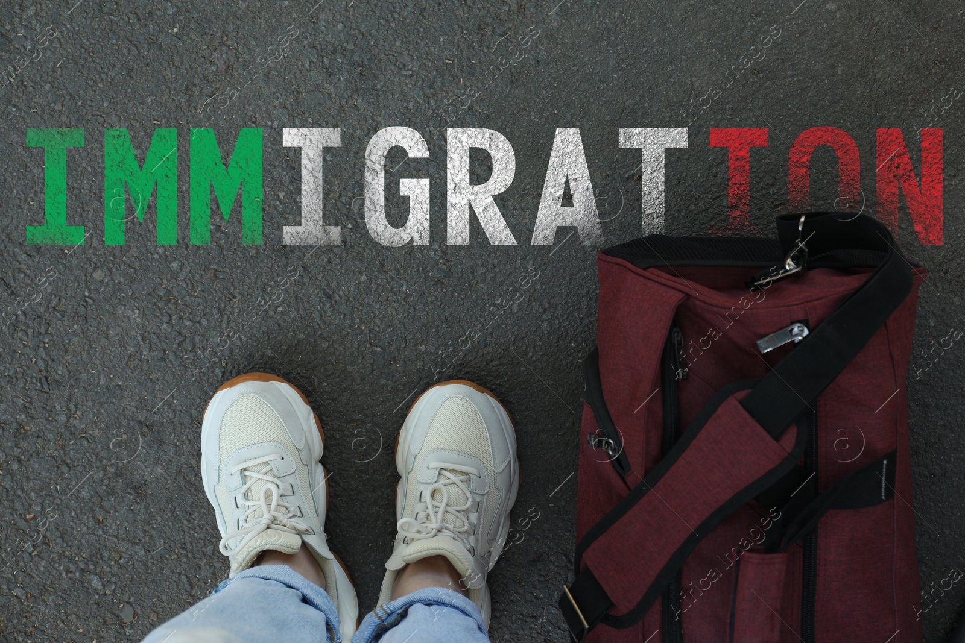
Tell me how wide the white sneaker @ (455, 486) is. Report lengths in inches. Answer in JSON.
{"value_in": 4.4}
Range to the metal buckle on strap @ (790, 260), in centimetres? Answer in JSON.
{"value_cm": 50.8}
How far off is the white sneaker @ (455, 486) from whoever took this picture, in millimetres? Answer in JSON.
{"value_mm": 632}
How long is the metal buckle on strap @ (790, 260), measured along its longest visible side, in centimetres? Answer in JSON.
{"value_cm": 5.4}
